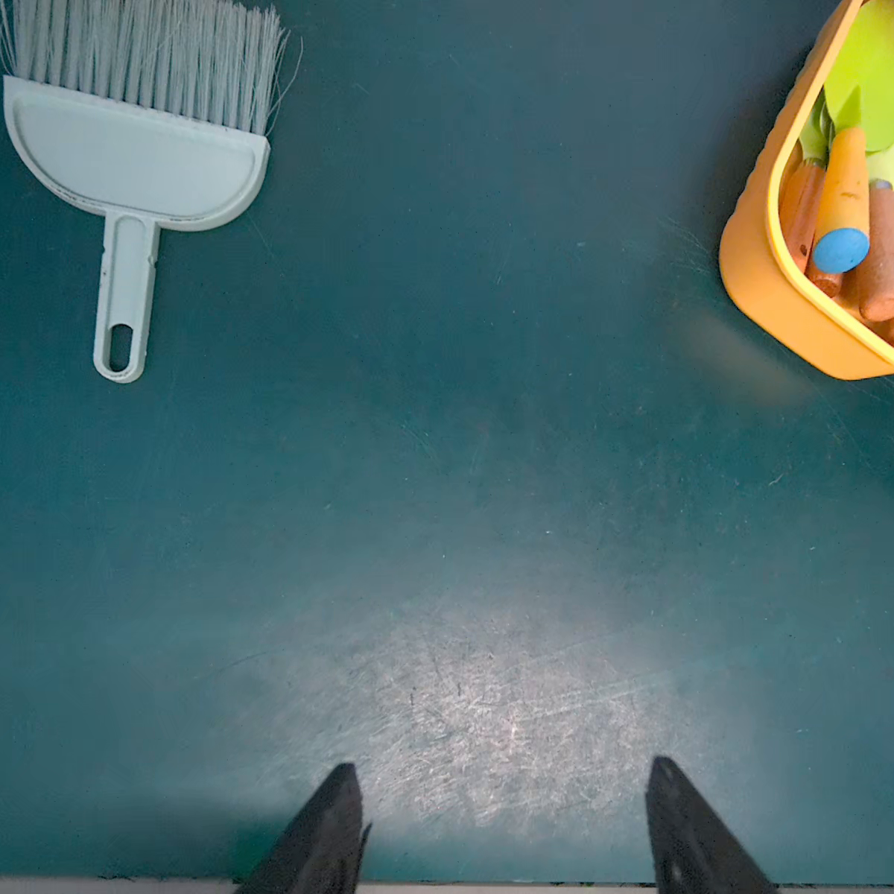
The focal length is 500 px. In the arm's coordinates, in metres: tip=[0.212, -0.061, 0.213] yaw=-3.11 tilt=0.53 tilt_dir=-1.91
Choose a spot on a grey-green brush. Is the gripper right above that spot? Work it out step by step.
Grey-green brush: at (138, 155)
Where the gripper would land: (433, 570)
Offset right in the image ≈ -0.149 m
Offset up in the image ≈ 0.207 m
Image right, in the arm's axes = (cos(yaw), sin(yaw)) = (cos(-3.11), sin(-3.11)) = (-1.000, -0.032)
Image up, in the arm's axes = (-sin(yaw), cos(yaw)) = (0.032, -1.000)
Move = offset right · image right + offset up · image up = -0.149 · (-1.000, -0.032) + 0.207 · (0.032, -1.000) = (0.156, -0.202) m
Goal = tip + move = (0.212, -0.061) + (0.156, -0.202) = (0.368, -0.263) m
Length of the move = √(0.156² + (-0.202)²) = 0.255 m
Lined up (within 0.02 m)? 0.255 ≥ 0.02, so no
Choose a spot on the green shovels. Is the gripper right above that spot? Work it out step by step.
Green shovels: at (872, 68)
Where the gripper would land: (433, 570)
Offset right in the image ≈ 0.271 m
Offset up in the image ≈ 0.290 m
Image right, in the arm's axes = (cos(yaw), sin(yaw)) = (cos(-3.11), sin(-3.11)) = (-1.000, -0.032)
Image up, in the arm's axes = (-sin(yaw), cos(yaw)) = (0.032, -1.000)
Move = offset right · image right + offset up · image up = 0.271 · (-1.000, -0.032) + 0.290 · (0.032, -1.000) = (-0.262, -0.299) m
Goal = tip + move = (0.212, -0.061) + (-0.262, -0.299) = (-0.050, -0.360) m
Length of the move = √((-0.262)² + (-0.299)²) = 0.398 m
Lined up (within 0.02 m)? 0.398 ≥ 0.02, so no
